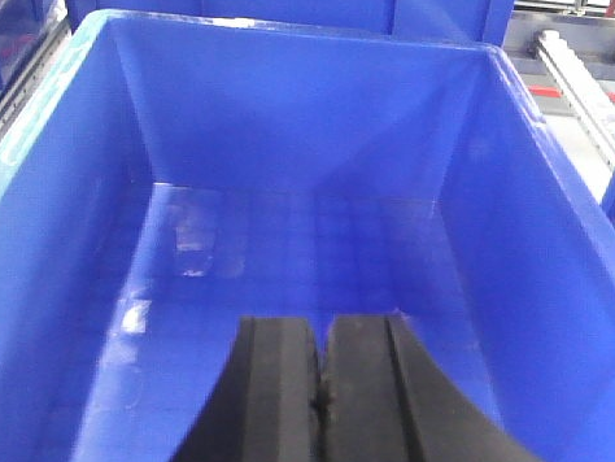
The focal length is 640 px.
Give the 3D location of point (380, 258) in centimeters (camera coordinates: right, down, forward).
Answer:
(6.6, 2.5, 57.6)

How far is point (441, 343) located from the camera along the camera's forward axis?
1.668 ft

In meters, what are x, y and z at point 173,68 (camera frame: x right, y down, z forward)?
(-0.118, -0.144, 0.560)

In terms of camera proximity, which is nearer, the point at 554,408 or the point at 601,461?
the point at 601,461

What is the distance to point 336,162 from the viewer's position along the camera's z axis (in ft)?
2.04

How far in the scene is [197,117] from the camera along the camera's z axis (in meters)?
0.59

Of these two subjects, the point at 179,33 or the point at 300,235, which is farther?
the point at 300,235

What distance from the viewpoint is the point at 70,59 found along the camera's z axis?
1.519ft

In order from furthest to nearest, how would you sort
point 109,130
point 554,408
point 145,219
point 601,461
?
point 145,219 → point 109,130 → point 554,408 → point 601,461

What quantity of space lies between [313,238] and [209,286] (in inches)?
4.36

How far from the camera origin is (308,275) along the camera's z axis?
55.1cm

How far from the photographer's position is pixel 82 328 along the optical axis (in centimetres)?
48.3

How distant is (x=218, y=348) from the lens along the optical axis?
48.3 centimetres

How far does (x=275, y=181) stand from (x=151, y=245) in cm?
14.1

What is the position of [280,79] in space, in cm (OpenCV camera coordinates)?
(-2.4, -13.6, 56.7)

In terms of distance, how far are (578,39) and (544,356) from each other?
2.764ft

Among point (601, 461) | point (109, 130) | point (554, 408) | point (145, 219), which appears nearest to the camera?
point (601, 461)

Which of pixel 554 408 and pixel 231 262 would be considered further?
pixel 231 262

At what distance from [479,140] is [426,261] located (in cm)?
11.8

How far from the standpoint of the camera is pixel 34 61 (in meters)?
0.81

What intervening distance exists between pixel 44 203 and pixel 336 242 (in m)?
0.27

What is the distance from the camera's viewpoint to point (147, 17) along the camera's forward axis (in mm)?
533

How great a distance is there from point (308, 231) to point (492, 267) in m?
0.17
